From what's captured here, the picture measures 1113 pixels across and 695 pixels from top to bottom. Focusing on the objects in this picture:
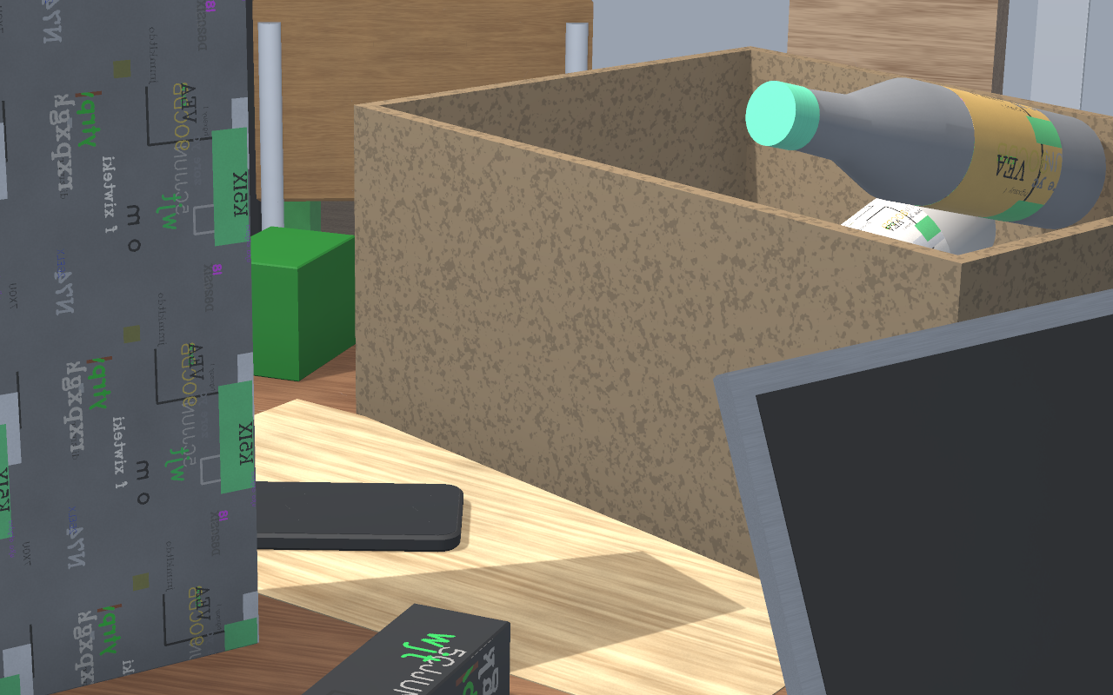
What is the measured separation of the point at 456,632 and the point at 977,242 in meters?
0.444

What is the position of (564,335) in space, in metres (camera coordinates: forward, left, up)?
(1.125, -0.004, 0.006)

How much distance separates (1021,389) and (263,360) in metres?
0.608

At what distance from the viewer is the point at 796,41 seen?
2.480 m

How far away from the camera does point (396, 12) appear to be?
9.438ft

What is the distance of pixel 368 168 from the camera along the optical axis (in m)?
1.218

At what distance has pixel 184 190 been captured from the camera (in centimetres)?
90.6

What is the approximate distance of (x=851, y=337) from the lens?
98.6cm

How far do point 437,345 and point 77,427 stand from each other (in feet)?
1.056

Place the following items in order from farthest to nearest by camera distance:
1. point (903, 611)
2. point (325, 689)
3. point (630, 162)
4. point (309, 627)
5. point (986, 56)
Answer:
point (986, 56), point (630, 162), point (309, 627), point (325, 689), point (903, 611)

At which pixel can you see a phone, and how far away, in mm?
(358, 516), 1098 mm

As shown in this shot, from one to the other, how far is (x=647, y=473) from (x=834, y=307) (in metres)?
0.153

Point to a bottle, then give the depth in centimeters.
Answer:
(941, 148), 111.0 centimeters

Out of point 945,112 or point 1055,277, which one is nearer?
point 1055,277

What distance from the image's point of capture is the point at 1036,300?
0.976m

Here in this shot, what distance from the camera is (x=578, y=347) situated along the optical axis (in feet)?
3.672

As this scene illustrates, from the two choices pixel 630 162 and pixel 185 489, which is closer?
pixel 185 489

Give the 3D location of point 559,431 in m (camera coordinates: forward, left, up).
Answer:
(1.142, -0.001, -0.041)

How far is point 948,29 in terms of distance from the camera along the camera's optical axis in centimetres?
243.4
